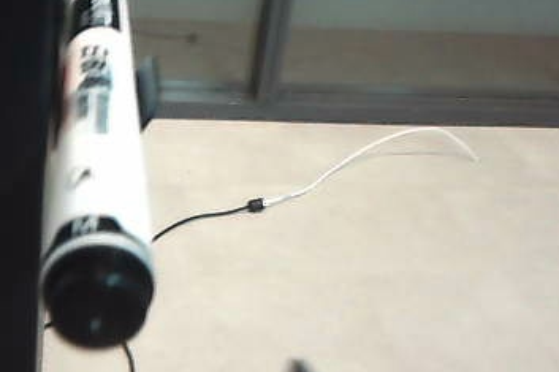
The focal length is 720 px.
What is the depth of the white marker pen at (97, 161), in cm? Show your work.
Physical size ≈ 1.6 cm
Edge pixels: (49, 161), (145, 162)
Size in pixels = √((145 - 49)² + (162 - 161)²) = 96 px
Distance from the camera = focal length × physical size / size in pixels = 720 × 1.6 / 96 = 12.0 cm
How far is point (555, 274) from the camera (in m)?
1.489
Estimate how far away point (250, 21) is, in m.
1.772
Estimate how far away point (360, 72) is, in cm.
186.2
